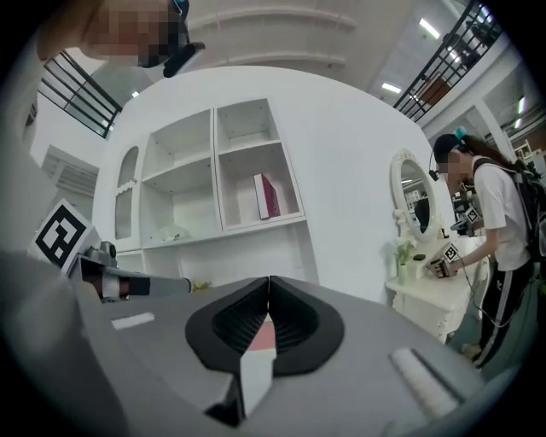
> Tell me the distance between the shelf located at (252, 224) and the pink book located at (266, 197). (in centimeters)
10
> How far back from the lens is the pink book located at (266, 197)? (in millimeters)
435
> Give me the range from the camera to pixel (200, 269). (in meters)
0.62
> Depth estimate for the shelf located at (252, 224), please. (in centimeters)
42
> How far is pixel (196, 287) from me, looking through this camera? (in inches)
23
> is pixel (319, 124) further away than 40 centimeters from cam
yep
